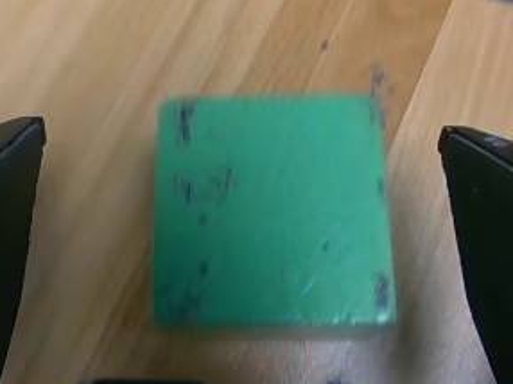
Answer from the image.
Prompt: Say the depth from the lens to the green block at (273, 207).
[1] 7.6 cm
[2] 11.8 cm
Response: 2

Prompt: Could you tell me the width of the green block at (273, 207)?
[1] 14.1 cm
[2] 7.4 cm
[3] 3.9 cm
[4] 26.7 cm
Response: 3

